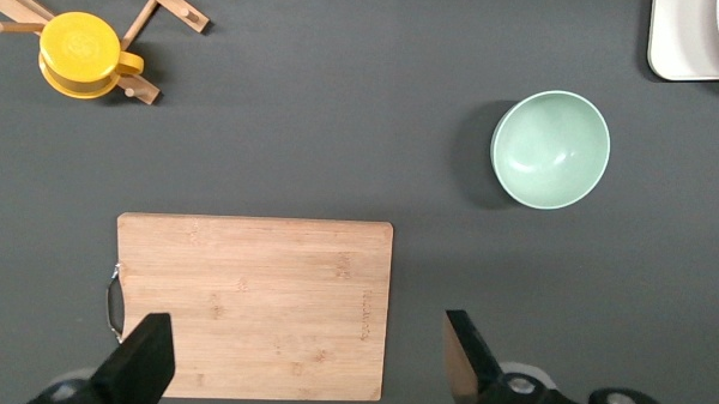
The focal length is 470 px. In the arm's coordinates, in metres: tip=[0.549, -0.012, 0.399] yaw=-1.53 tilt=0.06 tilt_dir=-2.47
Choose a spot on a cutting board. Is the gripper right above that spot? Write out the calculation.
Cutting board: pixel (276, 303)
Going straight down, the gripper lands at: (319, 172)
Offset right in the image ≈ -0.057 m
Offset up in the image ≈ -0.164 m
Image right, in the arm's axes = (cos(yaw), sin(yaw)) = (cos(-1.53), sin(-1.53)) = (0.041, -0.999)
Image up, in the arm's axes = (-sin(yaw), cos(yaw)) = (0.999, 0.041)
Move = offset right × image right + offset up × image up = -0.057 × (0.041, -0.999) + (-0.164) × (0.999, 0.041) = (-0.166, 0.050) m
Target = tip + move = (0.549, -0.012) + (-0.166, 0.050) = (0.383, 0.038) m
Distance to move = √((-0.166)² + 0.050²) = 0.173 m
Lined up (within 0.02 m)? 0.173 ≥ 0.02, so no
